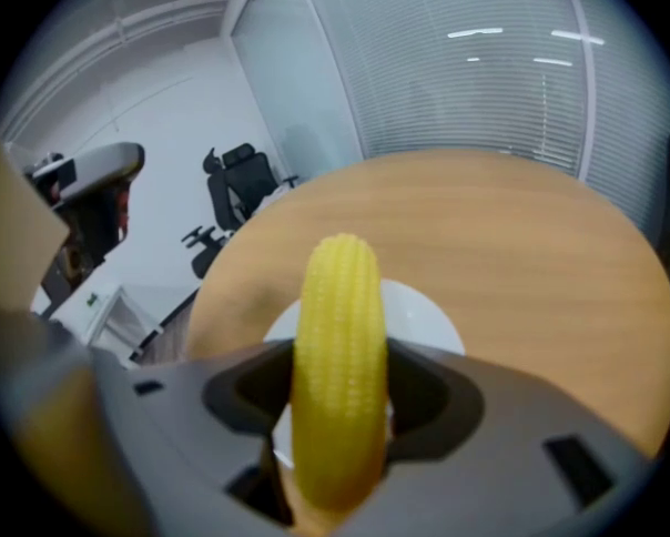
Q1. closer one? point <391, 305> / the yellow cob
A1. yellow cob

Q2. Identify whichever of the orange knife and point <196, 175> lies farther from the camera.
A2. Can't see any orange knife

Q3. Identify the one closer to the camera: point <281, 170> or point <394, 145>.
A3. point <394, 145>

Q4. Depth to point <448, 275>, please. Report lengths in m. Number only.
A4. 0.140

